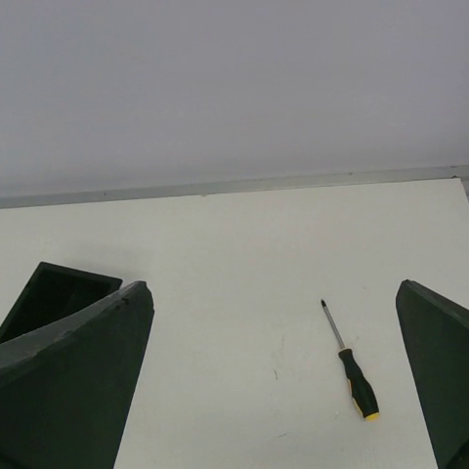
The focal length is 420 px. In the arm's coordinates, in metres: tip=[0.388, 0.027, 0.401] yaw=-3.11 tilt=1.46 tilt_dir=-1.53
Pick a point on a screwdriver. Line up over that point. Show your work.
Screwdriver: at (349, 362)
Spot straight below the gripper: (306, 442)
Offset right in the image ≈ 0.055 m
Offset up in the image ≈ 0.083 m
Image right, in the arm's axes = (cos(yaw), sin(yaw)) = (cos(-3.11), sin(-3.11)) = (-1.000, -0.032)
Image up, in the arm's axes = (-sin(yaw), cos(yaw)) = (0.032, -1.000)
Move = offset right * image right + offset up * image up = 0.055 * (-1.000, -0.032) + 0.083 * (0.032, -1.000) = (-0.052, -0.085) m
Target = tip + move = (0.388, 0.027) + (-0.052, -0.085) = (0.336, -0.058) m
Length of the move = sqrt((-0.052)^2 + (-0.085)^2) = 0.100 m
Lined up before moving (within 0.02 m)? 0.100 >= 0.02, so no
